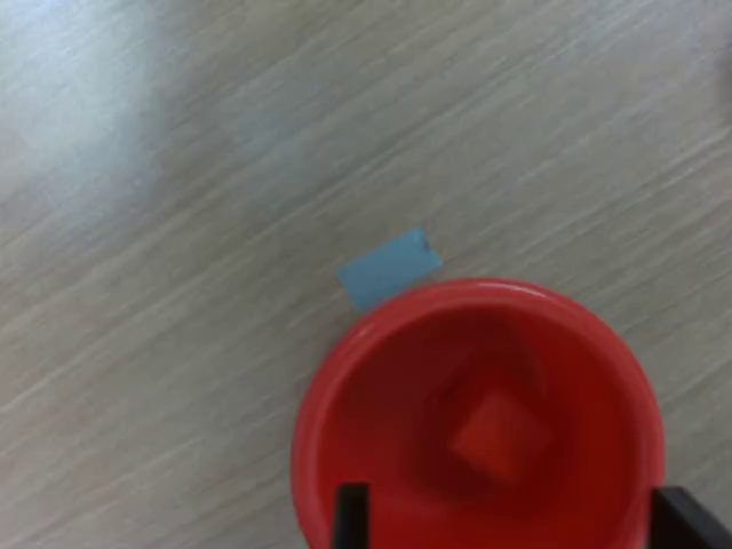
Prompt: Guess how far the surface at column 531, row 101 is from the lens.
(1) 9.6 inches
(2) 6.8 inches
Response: 1

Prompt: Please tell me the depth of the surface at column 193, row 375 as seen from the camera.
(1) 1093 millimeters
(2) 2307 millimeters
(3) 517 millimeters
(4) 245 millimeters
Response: 4

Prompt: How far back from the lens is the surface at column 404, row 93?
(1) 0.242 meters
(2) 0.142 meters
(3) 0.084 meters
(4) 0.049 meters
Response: 1

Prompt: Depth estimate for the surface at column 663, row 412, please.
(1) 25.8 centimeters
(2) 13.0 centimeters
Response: 1

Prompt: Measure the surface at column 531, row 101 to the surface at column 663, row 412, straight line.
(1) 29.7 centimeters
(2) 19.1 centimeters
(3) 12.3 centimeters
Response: 3

